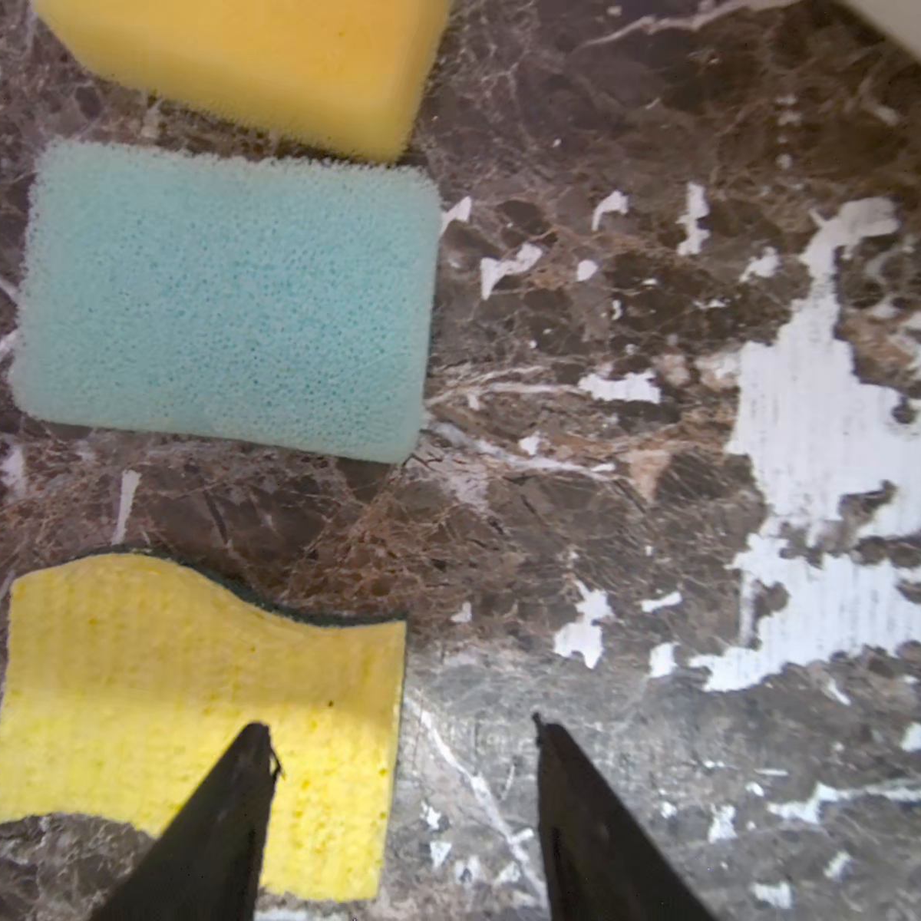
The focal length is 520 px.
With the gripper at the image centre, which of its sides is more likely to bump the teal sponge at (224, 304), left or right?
left
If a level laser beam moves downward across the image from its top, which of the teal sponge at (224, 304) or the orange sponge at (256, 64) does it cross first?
the orange sponge
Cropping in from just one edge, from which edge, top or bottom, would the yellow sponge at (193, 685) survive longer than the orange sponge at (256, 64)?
top
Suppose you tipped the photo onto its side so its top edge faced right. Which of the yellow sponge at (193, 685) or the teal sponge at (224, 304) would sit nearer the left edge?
the yellow sponge
